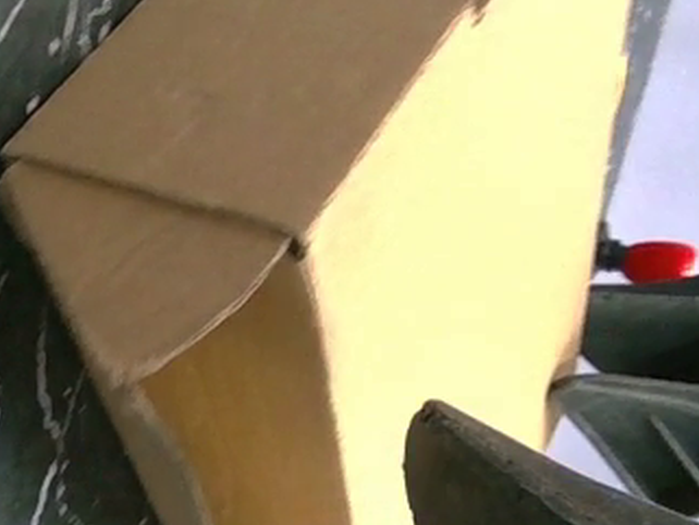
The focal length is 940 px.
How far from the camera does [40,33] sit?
0.160m

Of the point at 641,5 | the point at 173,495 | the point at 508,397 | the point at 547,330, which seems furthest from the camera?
the point at 641,5

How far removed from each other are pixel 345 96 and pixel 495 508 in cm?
6.9

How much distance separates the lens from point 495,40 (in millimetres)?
187

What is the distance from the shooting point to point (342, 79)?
0.158 m

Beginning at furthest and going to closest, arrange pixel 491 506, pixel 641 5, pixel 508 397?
pixel 641 5
pixel 508 397
pixel 491 506

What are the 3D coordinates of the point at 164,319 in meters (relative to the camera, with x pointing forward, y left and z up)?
(0.129, 0.026, -0.008)

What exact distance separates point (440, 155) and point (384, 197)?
0.081 feet

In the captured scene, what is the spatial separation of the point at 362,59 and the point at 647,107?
2.229 ft

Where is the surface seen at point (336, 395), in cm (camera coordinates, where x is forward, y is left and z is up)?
(16.5, 0.3, -2.3)

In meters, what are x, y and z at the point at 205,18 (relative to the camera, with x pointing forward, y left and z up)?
(0.176, 0.027, 0.045)

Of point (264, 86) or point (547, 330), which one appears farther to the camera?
point (547, 330)

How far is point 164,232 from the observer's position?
0.461ft

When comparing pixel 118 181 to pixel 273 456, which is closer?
pixel 118 181

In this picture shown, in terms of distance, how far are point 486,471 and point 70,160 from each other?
0.082 meters

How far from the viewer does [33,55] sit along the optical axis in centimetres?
16.0

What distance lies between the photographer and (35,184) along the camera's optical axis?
15.3 cm

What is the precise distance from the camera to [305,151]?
5.77 inches

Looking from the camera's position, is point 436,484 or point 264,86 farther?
point 264,86

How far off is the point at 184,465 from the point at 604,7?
0.158m

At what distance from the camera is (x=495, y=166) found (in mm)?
214

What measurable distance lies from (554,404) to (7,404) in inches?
10.15

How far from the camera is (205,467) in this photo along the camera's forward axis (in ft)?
0.665
